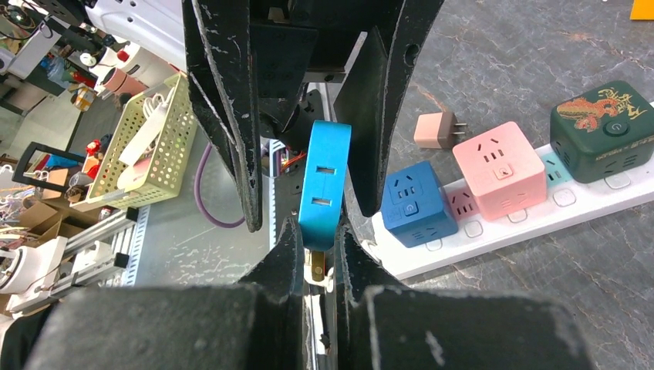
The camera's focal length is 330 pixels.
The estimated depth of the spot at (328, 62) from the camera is 19 centimetres.
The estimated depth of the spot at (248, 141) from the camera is 14 centimetres.
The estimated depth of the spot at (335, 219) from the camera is 13 centimetres.
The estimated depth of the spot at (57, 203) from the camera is 227 centimetres.
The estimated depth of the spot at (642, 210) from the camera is 29 centimetres.
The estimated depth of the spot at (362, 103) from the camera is 17 centimetres.
